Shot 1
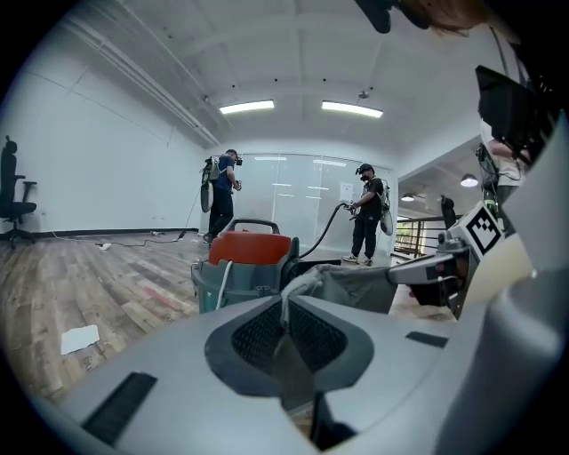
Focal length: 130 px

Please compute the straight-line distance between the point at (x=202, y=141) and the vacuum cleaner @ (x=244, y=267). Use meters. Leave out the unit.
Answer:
5.01
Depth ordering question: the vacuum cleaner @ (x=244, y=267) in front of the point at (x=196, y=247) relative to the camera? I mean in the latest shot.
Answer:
yes
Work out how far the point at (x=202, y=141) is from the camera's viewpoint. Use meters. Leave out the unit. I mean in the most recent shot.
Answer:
3.48
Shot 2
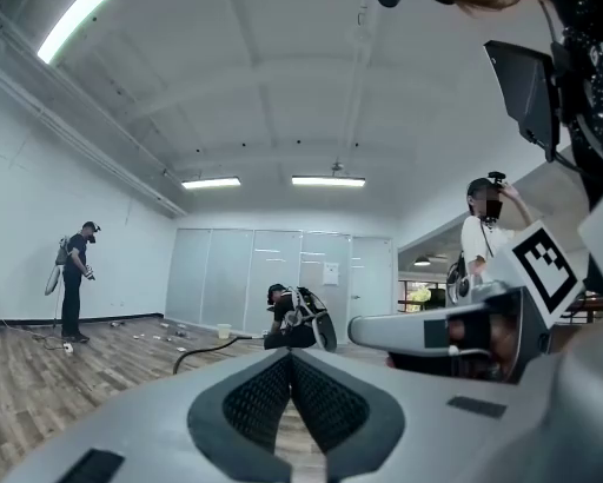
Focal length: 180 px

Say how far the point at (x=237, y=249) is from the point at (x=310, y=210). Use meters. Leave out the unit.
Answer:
1.99
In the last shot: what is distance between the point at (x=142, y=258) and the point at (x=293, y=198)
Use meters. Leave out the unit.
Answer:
3.98
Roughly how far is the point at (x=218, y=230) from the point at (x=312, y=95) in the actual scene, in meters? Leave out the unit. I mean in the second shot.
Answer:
3.55
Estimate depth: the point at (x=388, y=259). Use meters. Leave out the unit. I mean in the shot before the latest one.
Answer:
2.53
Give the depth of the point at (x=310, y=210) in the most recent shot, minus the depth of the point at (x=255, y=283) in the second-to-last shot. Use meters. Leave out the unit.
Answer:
4.00
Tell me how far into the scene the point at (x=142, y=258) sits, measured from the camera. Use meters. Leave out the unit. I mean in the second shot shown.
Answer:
3.32
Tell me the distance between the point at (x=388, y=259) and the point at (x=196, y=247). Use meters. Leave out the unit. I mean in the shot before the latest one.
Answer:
3.77
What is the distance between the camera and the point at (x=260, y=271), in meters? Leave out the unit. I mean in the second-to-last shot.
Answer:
0.27
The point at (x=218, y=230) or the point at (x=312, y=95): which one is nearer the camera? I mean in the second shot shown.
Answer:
point at (x=312, y=95)
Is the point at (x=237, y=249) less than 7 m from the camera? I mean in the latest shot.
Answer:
yes
